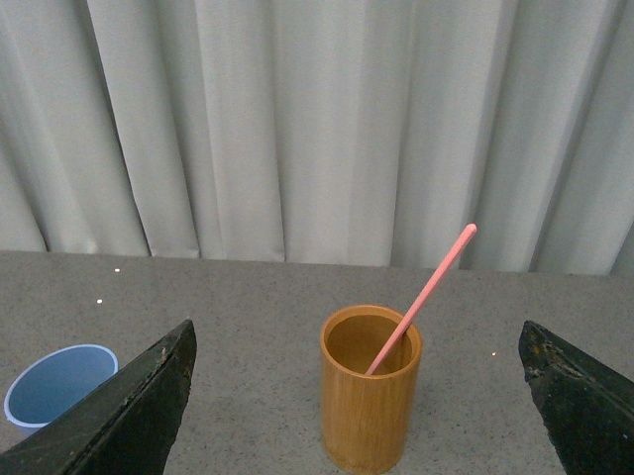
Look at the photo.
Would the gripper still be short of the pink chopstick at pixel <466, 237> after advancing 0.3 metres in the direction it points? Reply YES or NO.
NO
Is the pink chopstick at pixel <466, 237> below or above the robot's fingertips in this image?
above
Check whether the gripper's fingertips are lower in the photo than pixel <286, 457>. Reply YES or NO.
NO
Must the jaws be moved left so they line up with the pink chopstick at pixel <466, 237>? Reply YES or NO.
NO
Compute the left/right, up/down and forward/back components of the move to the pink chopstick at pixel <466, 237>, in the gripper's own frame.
0.104 metres right, then 0.077 metres down, then 0.186 metres forward
